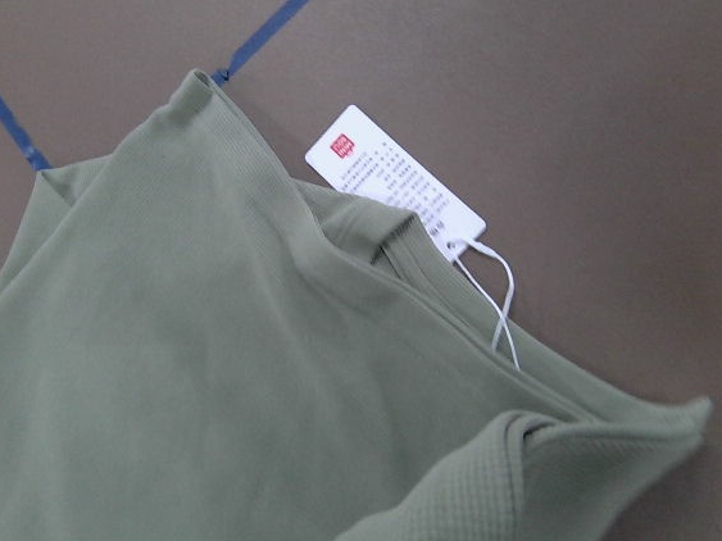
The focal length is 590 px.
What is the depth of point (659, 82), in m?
0.287
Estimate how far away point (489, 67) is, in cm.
31.1
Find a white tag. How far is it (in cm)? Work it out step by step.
Position in the image: (355, 155)
Endpoints: (327, 131), (462, 251)
Size in the image = sqrt((462 - 327)^2 + (251 - 131)^2) = 181 px
Physical size ≈ 10.1 cm
Depth = focal length * physical size / size in the image = 590 * 10.1 / 181 = 32.9 cm
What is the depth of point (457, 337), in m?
0.292
